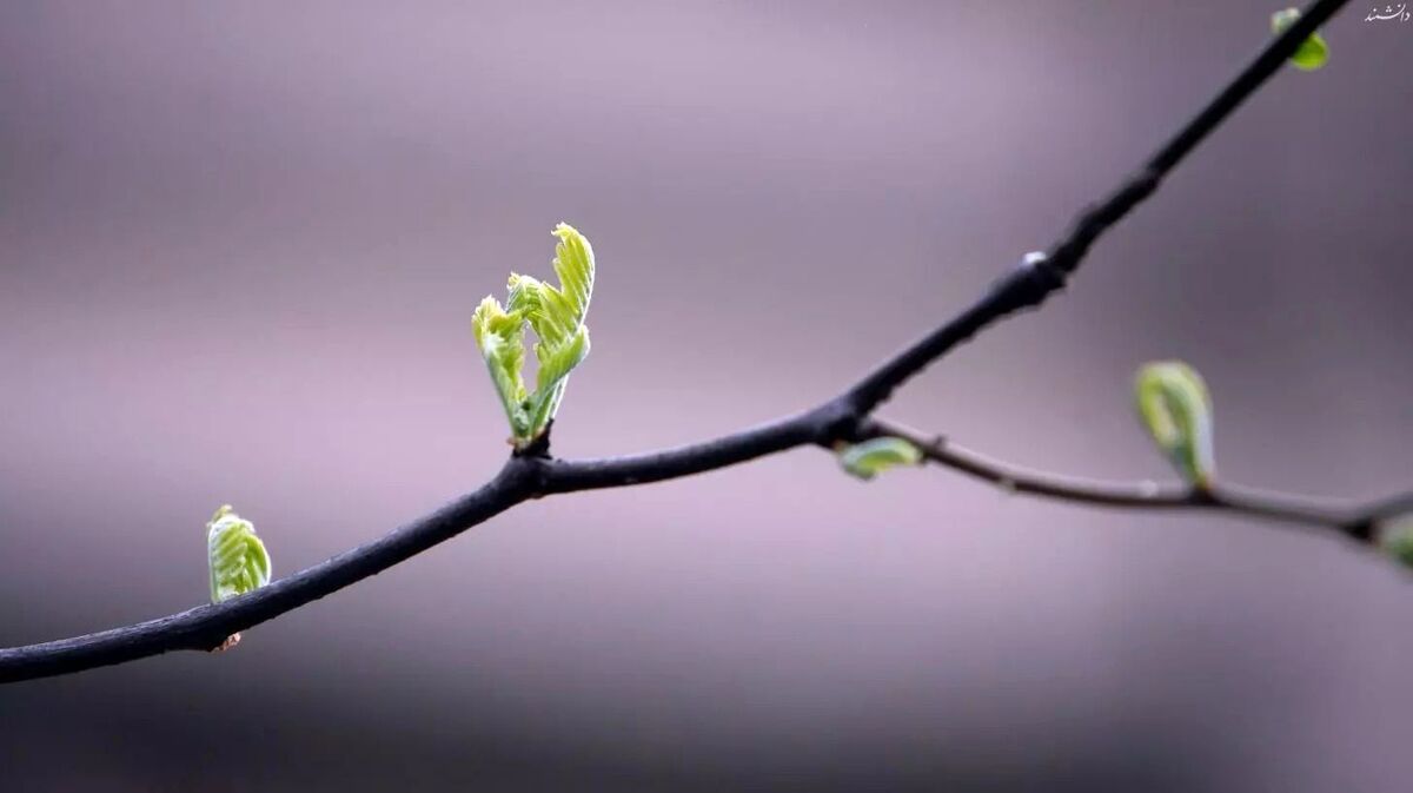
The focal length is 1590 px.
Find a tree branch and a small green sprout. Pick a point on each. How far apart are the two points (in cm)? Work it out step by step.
Tree branch: pixel (1143, 493), depth ≈ 15.6 cm
Small green sprout: pixel (550, 334), depth ≈ 20.0 cm
Gap in the image plane ≈ 6.5 cm
Depth gap = 20.0 − 15.6 = 4.4 cm
Distance = √(gap in the image plane² + depth gap²) = √(6.5² + 4.4²) = 7.8 cm
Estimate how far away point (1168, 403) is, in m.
0.159
